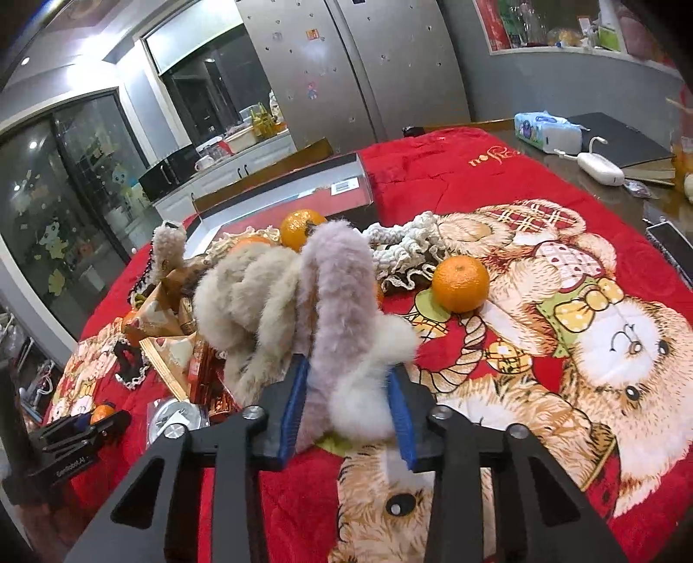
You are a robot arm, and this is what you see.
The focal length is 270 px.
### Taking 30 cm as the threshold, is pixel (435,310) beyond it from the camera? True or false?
False

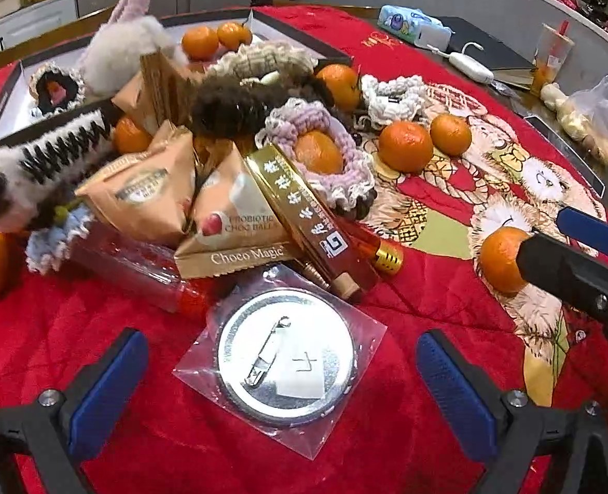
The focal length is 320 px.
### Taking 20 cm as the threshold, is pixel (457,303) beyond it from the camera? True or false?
False

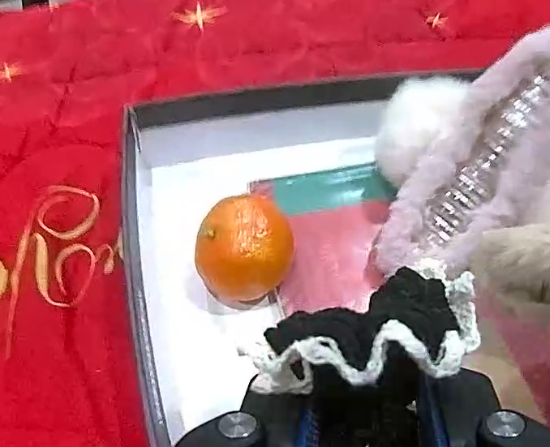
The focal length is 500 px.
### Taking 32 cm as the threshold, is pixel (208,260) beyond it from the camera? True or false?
False

